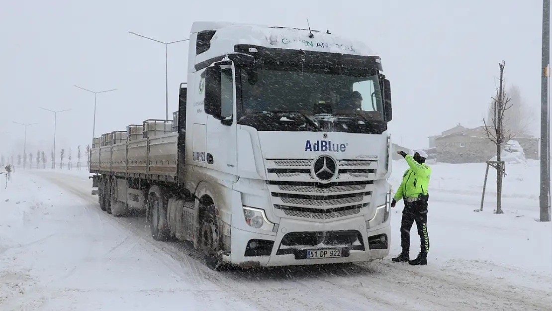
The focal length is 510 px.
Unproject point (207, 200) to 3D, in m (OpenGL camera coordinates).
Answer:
(-1.03, -0.67, -7.61)

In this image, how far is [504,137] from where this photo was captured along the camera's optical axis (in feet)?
46.6

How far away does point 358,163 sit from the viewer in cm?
677

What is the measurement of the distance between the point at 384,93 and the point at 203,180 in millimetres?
2963

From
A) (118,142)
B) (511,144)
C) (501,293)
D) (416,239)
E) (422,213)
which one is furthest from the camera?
(511,144)

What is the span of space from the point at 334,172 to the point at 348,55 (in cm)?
181

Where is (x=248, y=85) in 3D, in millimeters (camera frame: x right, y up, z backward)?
(-358, 925, -6684)

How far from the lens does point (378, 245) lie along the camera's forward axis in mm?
7160

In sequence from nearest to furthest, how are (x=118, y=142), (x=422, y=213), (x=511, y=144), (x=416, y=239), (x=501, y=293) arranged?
(x=501, y=293)
(x=422, y=213)
(x=416, y=239)
(x=118, y=142)
(x=511, y=144)

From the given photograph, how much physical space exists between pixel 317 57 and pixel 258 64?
0.87 meters

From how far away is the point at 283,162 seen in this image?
6.41m

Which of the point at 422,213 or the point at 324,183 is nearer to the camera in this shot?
the point at 324,183

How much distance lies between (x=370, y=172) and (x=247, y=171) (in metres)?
1.71

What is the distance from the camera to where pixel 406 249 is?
26.4 feet

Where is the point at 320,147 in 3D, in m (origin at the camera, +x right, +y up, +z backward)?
(0.56, 0.10, -6.50)

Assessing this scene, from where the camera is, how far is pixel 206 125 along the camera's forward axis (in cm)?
762

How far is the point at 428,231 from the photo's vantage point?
430 inches

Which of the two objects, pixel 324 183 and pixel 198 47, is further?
pixel 198 47

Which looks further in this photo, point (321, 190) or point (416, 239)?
point (416, 239)

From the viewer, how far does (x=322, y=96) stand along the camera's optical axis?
6.92m

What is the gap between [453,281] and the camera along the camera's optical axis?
6641 mm

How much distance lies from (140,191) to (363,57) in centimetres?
688

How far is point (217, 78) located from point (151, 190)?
4.80 m
